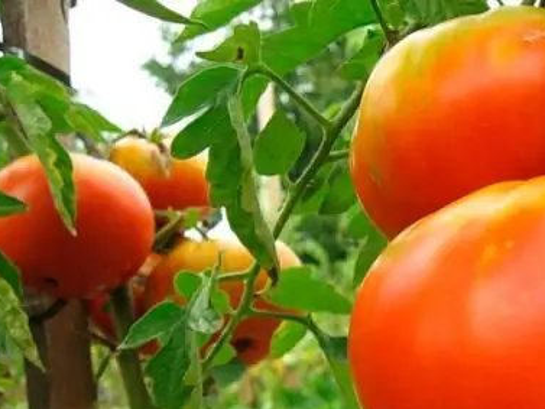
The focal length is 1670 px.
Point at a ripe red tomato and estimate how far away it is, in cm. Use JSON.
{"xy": [509, 110], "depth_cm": 51.7}
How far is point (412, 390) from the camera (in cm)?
48.0
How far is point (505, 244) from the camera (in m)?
0.48
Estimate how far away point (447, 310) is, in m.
0.48
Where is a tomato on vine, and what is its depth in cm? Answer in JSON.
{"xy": [234, 288], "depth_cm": 89.5}
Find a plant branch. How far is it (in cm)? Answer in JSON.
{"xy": [286, 214], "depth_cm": 68.3}
